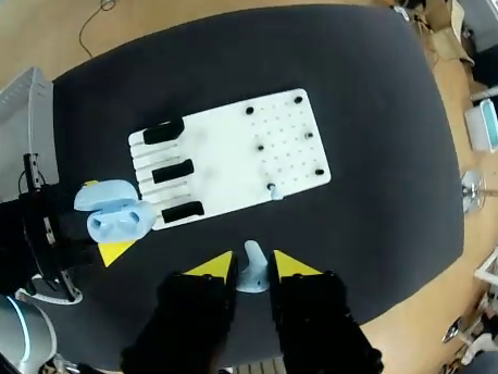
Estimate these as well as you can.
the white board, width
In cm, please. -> 15.6
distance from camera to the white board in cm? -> 34.5
